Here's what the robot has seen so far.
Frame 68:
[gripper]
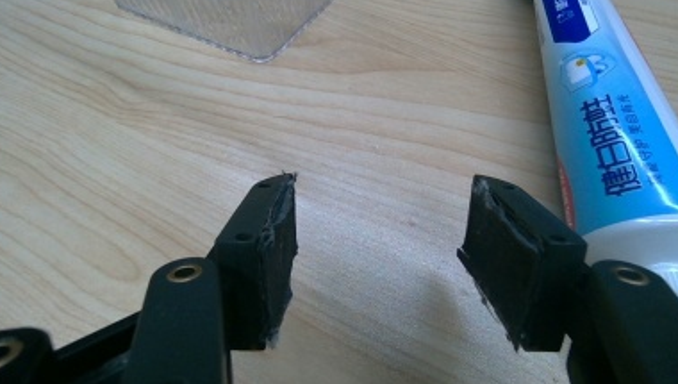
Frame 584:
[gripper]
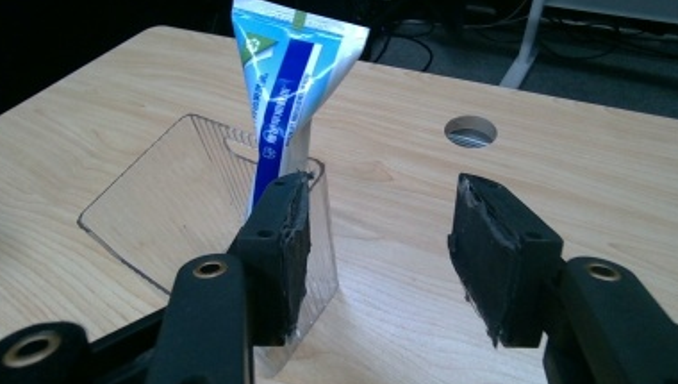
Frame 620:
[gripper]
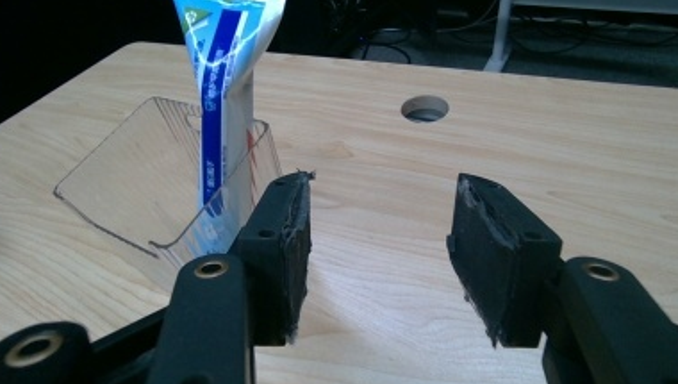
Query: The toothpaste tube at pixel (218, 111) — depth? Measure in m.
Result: 0.191
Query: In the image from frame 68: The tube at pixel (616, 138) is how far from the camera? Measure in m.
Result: 0.103
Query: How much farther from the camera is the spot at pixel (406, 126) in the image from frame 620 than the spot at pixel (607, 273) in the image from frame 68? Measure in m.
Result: 0.323
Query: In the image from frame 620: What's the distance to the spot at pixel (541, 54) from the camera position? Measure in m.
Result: 1.592
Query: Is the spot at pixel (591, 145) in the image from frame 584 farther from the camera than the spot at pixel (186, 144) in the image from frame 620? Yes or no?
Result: Yes
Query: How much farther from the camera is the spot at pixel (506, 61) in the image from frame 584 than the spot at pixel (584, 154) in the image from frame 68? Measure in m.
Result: 1.453
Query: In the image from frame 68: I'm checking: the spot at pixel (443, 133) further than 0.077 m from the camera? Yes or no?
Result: Yes
